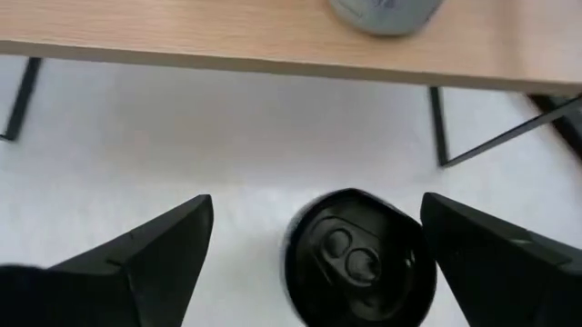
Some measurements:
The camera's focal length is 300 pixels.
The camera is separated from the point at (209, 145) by 10.9 inches.
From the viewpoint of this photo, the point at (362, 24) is 5.4 inches away.
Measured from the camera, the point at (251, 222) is 10.1 inches away.
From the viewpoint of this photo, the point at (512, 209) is 10.9 inches away.
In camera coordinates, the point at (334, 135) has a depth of 11.3 inches.
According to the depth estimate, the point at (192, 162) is 10.7 inches from the camera.
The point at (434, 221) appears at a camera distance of 3.9 inches.
